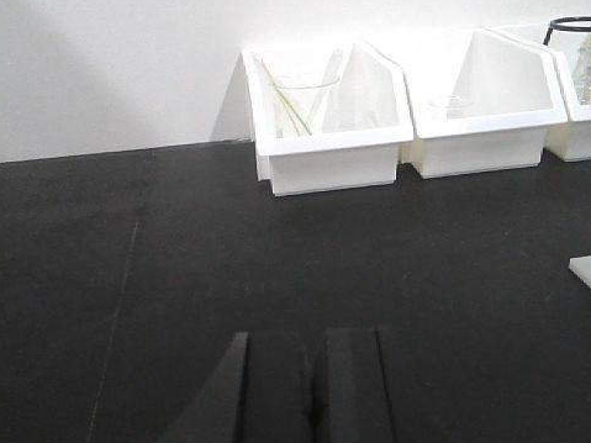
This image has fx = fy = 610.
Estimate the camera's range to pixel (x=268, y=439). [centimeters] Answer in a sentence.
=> From the look of it, pixel (x=268, y=439) is 8.4 cm from the camera.
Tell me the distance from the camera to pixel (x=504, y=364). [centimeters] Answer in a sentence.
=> Pixel (x=504, y=364) has a depth from the camera of 38.0 cm.
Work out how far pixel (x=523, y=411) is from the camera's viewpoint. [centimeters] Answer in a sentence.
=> The distance from the camera to pixel (x=523, y=411) comes out to 34.4 cm.
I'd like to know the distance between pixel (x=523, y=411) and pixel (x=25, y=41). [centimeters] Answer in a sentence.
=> From pixel (x=523, y=411) to pixel (x=25, y=41) it is 68.2 cm.
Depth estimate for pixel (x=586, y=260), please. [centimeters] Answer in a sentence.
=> The picture puts pixel (x=586, y=260) at a depth of 46.7 cm.
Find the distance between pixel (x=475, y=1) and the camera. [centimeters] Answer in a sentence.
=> Pixel (x=475, y=1) lies at roughly 78.8 cm from the camera.
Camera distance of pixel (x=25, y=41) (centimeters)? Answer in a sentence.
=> In camera coordinates, pixel (x=25, y=41) has a depth of 74.1 cm.
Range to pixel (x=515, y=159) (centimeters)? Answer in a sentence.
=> The distance from the camera to pixel (x=515, y=159) comes out to 65.4 cm.
